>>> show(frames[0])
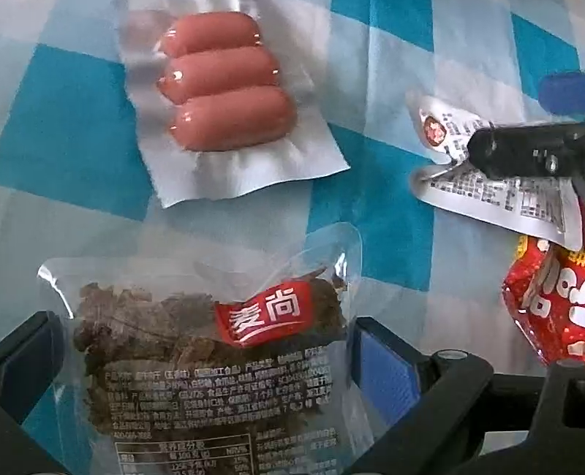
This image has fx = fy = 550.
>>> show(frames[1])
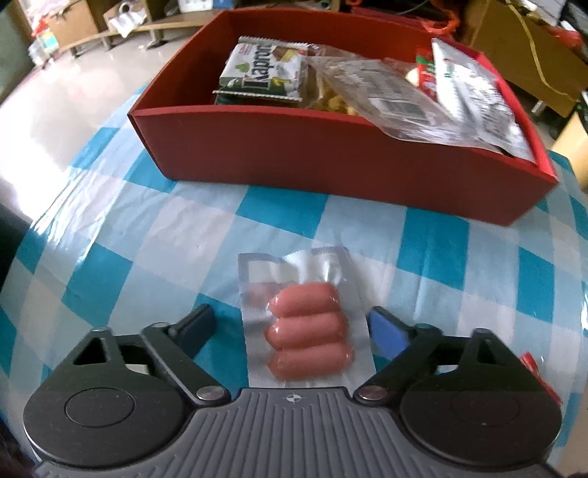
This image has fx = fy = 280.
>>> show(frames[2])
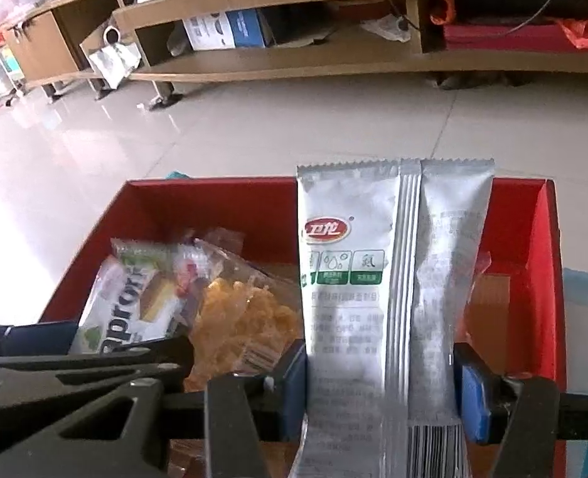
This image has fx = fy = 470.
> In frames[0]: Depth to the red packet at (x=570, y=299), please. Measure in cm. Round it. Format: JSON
{"value_cm": 21}
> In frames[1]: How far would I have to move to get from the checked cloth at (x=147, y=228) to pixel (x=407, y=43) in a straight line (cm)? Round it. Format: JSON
{"value_cm": 29}
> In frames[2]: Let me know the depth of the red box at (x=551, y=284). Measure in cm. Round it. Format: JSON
{"value_cm": 17}
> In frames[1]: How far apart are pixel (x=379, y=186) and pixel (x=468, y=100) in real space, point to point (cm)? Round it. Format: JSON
{"value_cm": 9}
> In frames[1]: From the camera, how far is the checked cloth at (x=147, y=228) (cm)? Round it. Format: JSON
{"value_cm": 17}
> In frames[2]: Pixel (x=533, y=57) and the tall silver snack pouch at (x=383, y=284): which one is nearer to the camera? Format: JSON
{"value": "tall silver snack pouch at (x=383, y=284)"}
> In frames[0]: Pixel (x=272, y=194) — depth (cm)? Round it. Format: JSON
{"value_cm": 19}
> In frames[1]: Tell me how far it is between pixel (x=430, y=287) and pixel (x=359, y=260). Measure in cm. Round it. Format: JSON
{"value_cm": 5}
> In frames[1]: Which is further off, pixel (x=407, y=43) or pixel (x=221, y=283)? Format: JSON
{"value": "pixel (x=407, y=43)"}
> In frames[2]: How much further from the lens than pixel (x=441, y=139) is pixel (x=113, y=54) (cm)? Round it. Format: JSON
{"value_cm": 36}
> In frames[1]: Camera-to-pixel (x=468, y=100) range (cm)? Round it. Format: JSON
{"value_cm": 13}
